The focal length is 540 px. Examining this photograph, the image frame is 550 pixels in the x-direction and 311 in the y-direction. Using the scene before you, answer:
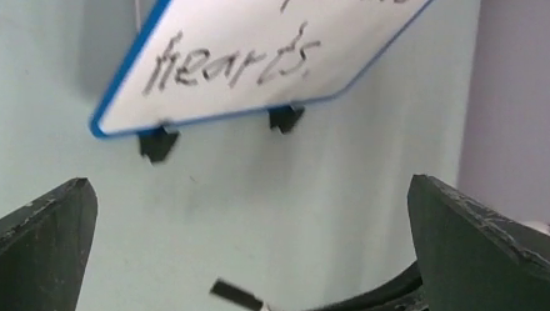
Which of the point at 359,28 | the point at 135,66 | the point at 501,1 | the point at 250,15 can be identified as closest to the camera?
the point at 135,66

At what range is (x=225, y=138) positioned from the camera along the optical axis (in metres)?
0.472

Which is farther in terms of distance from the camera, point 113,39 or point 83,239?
point 113,39

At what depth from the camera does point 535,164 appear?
2.775 feet

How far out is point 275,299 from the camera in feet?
1.784

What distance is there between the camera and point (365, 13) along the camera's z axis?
16.83 inches

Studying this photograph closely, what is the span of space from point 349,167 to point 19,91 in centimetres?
39.1

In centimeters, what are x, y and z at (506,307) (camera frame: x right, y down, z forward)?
(3.9, 2.6, 9.4)

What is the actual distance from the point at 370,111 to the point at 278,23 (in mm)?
320

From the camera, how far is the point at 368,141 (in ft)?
2.158

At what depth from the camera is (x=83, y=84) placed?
0.363m

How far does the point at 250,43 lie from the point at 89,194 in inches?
9.19

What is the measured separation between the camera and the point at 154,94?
344 mm

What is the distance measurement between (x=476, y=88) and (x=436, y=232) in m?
0.864

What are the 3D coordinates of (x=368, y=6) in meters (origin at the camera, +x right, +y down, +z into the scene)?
(0.073, -0.118, 0.420)

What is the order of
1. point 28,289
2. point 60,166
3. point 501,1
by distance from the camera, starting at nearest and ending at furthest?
point 28,289, point 60,166, point 501,1

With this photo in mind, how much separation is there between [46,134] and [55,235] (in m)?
0.250

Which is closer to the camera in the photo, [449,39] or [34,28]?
[34,28]

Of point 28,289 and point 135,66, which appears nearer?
point 28,289

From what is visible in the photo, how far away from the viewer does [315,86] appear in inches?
19.75

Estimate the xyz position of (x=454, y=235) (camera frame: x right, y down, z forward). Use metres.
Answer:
(0.038, 0.017, 0.116)

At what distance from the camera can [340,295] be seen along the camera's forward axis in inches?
25.03
